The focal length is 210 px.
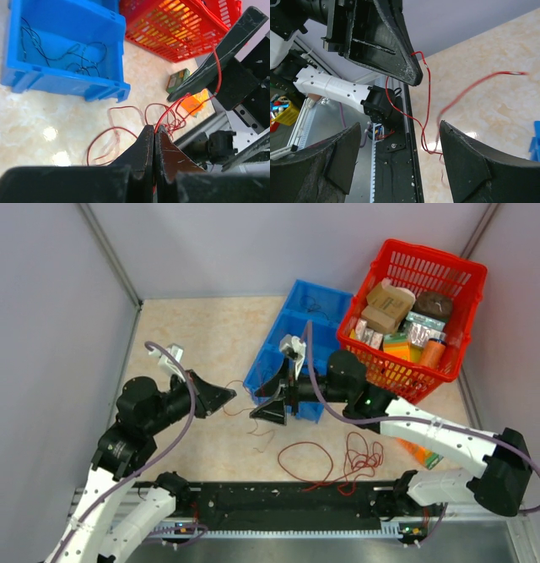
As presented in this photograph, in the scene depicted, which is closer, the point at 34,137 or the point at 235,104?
the point at 235,104

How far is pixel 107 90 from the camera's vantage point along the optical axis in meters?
0.40

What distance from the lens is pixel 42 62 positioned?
429mm

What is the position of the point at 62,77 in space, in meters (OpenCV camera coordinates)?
(-0.109, -0.036, 0.334)

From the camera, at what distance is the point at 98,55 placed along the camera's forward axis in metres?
0.52

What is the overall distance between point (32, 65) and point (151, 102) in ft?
1.17

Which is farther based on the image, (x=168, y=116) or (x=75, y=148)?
(x=168, y=116)

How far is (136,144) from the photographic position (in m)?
0.10

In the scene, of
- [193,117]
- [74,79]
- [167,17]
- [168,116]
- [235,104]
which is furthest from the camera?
[193,117]

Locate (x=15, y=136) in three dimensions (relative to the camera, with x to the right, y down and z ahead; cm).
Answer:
(-19.8, 5.7, 37.0)

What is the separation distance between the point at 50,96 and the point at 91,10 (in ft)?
0.59

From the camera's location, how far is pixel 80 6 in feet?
1.27

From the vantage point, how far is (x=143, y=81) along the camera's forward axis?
0.61 metres

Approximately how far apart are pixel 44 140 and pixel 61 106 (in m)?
0.07

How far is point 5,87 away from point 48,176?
1.326 feet

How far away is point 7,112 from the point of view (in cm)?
37.2

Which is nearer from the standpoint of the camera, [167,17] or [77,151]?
[77,151]

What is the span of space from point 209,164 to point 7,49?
58.0cm

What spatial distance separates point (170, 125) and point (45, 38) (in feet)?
1.29

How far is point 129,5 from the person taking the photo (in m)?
0.52

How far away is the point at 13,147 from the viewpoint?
364 mm

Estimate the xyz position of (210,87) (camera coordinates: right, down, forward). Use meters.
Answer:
(0.088, -0.016, 0.243)

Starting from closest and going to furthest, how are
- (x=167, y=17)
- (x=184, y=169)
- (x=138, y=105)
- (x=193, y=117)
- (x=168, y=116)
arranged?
1. (x=184, y=169)
2. (x=167, y=17)
3. (x=138, y=105)
4. (x=168, y=116)
5. (x=193, y=117)
